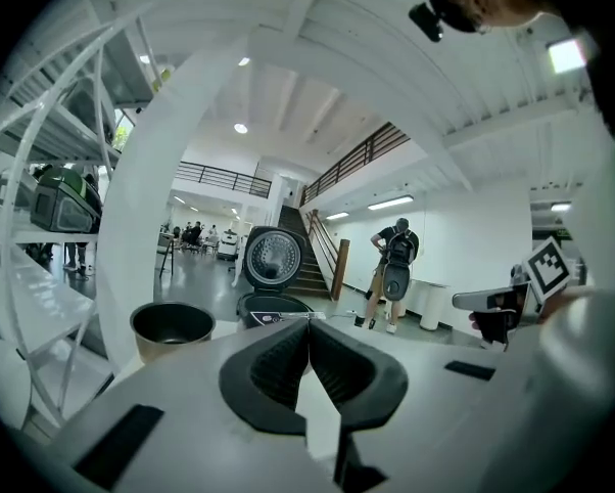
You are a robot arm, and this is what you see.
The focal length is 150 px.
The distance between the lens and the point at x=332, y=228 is 538.0 cm.
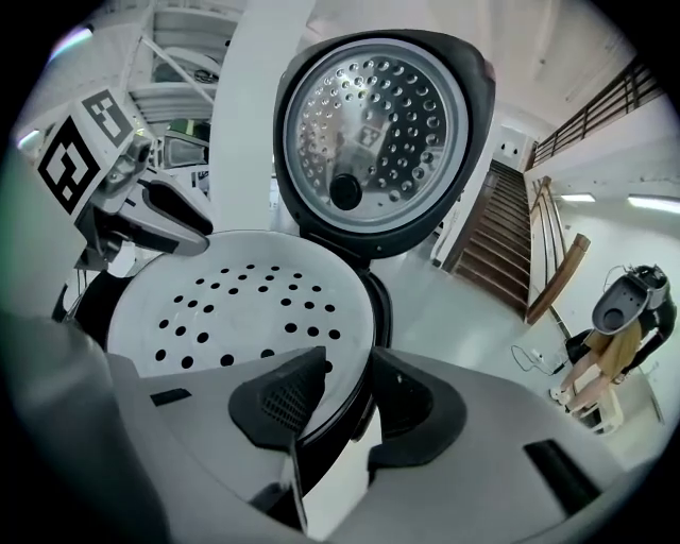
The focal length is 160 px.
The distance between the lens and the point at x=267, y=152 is 57.2 cm.
